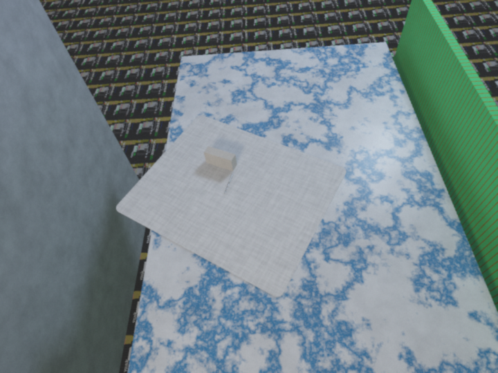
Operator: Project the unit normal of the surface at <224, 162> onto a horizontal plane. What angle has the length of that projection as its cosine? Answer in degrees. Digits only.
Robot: 1
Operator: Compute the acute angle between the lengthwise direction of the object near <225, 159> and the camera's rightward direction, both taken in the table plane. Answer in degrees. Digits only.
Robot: 24
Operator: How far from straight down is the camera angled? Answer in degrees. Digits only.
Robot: 35
